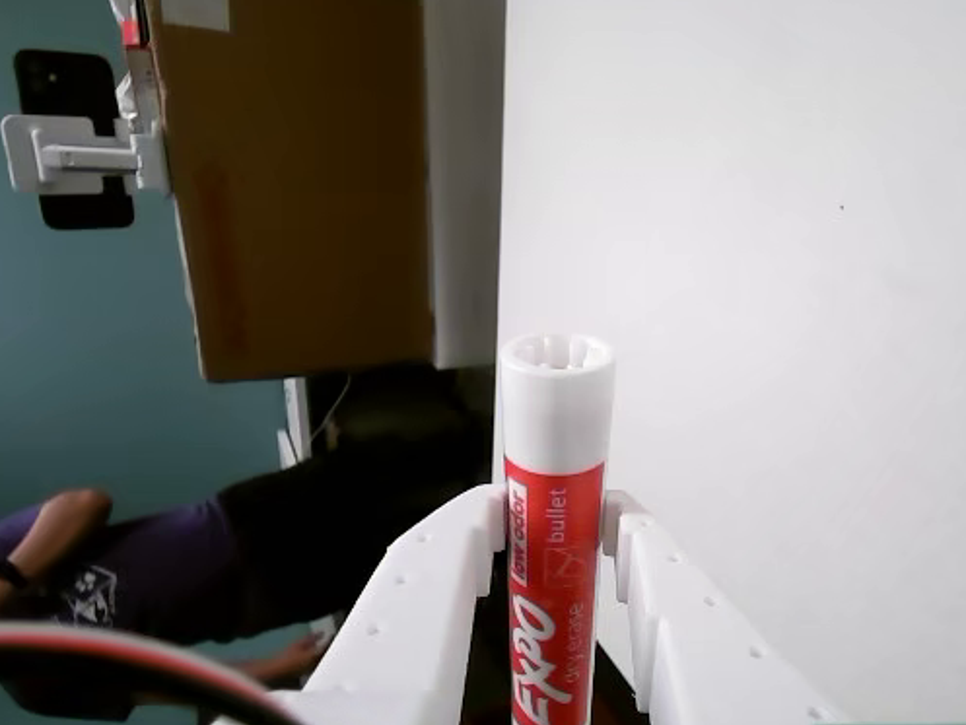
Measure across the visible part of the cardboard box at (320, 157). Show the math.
Actual size ≈ 23.7 cm
Edge pixels: (167, 163), (424, 153)
Apparent size = √((424 − 167)² + (163 − 153)²) = 257 px
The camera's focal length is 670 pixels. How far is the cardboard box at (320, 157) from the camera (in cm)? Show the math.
Distance from the camera = focal length × actual size ÷ apparent size = 670 × 23.7 ÷ 257 = 61.8 cm
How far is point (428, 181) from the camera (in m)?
0.718
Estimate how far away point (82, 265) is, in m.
2.184
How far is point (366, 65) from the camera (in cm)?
65.0
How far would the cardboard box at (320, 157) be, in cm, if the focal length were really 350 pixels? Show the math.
Distance from the camera = focal length × actual size ÷ apparent size = 350 × 23.7 ÷ 257 = 32.3 cm
